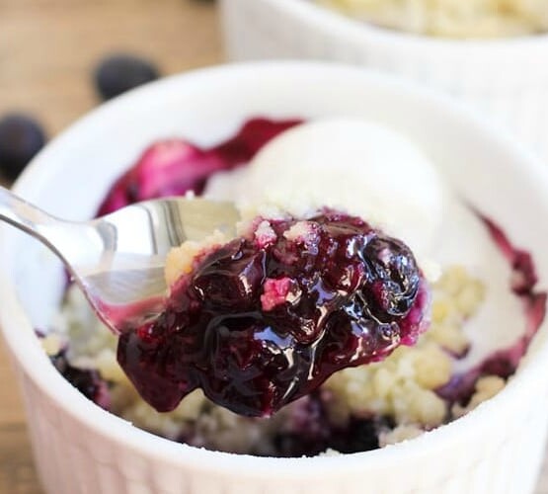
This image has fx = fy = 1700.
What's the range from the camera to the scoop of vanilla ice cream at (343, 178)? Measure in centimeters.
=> Close to 29.9 centimeters.
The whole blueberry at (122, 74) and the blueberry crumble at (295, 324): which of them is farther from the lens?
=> The whole blueberry is the more distant one.
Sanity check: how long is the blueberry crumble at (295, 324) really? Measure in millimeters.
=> 73 millimeters, roughly.
